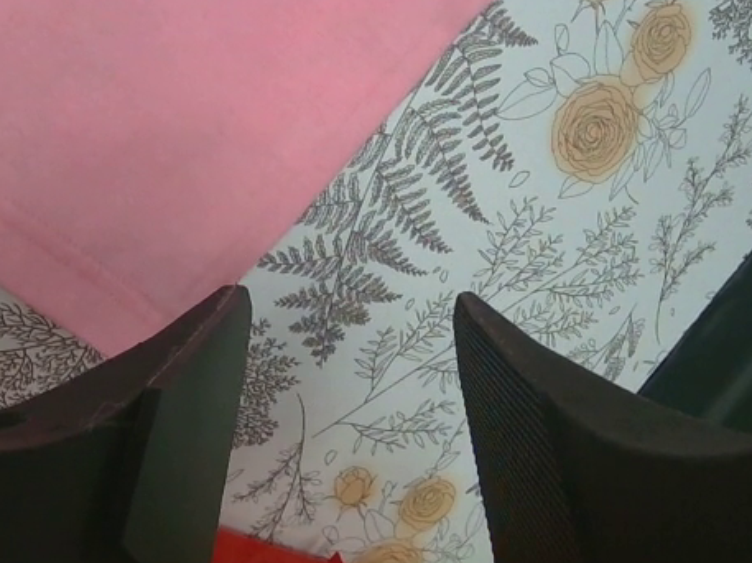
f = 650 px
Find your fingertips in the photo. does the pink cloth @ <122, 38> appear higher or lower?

higher

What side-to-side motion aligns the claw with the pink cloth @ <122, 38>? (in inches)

2.6 left

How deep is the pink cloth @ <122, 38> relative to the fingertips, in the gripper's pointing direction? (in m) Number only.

0.077

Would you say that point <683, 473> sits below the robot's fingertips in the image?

yes

